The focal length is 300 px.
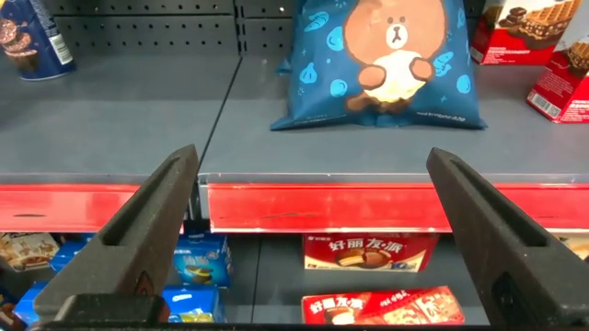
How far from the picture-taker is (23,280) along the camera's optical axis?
0.613m

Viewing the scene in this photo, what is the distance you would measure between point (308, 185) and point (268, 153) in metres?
0.051

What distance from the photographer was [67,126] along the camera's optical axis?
30.4 cm

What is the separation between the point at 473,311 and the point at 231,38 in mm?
664

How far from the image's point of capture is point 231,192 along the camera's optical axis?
0.244 metres

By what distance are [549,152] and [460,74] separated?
0.107m

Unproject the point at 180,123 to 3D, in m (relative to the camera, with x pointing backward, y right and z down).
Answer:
(-0.309, -0.118, -0.043)

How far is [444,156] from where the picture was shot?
0.379 ft

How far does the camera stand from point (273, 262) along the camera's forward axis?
65.3cm

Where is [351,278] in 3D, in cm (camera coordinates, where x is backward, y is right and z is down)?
(-62.7, 11.8, 23.7)

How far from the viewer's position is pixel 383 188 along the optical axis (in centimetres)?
24.1

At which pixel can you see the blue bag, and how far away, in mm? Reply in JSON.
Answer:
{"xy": [382, 60], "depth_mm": 263}

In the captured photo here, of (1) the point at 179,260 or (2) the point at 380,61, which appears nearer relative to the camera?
(2) the point at 380,61

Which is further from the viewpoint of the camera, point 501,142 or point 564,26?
point 564,26

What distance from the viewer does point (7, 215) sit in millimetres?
248

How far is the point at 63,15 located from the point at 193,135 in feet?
1.097

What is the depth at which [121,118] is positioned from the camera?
0.318m

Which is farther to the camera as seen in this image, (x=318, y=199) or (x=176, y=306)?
(x=176, y=306)
